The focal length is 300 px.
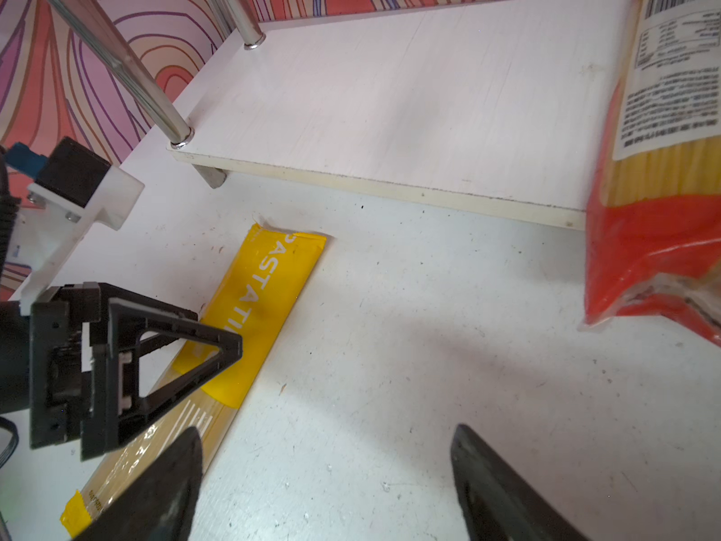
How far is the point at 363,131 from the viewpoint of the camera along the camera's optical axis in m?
0.25

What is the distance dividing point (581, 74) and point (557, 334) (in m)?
0.16

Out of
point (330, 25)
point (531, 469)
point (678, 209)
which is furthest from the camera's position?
point (330, 25)

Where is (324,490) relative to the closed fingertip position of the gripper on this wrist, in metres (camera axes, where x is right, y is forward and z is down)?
(-0.011, 0.106, 0.086)

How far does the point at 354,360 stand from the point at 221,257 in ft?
0.59

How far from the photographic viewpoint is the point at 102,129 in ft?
1.53

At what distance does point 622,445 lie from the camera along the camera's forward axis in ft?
0.61

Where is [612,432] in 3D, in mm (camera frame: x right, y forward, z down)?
(138, 188, 84)

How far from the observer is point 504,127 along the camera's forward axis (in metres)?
0.22

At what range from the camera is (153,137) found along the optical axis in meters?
0.46

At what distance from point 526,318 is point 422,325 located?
6.8 centimetres

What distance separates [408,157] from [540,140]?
81 mm

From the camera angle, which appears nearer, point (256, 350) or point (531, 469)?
point (531, 469)

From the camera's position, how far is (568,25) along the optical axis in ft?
0.81

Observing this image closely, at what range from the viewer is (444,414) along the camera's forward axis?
20.7 centimetres

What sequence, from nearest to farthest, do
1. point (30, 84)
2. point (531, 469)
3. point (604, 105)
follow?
1. point (531, 469)
2. point (604, 105)
3. point (30, 84)

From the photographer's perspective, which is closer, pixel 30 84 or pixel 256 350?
pixel 256 350

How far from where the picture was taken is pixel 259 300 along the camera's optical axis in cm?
26.1

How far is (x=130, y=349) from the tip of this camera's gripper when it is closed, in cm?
11.0

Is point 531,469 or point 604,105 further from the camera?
point 604,105

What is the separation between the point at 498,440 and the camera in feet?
0.64

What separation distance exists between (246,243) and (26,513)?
0.29 meters

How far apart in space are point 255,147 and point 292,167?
0.183ft

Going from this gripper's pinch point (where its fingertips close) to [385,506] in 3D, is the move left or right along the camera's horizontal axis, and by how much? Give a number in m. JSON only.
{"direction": "right", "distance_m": 0.028}

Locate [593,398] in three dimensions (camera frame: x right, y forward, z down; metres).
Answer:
(0.134, 0.197, 0.070)

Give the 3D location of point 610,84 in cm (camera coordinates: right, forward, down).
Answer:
(15.5, 21.3, -11.0)

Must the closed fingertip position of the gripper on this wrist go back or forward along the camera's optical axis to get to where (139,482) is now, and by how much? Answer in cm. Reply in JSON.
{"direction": "back", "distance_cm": 2.8}
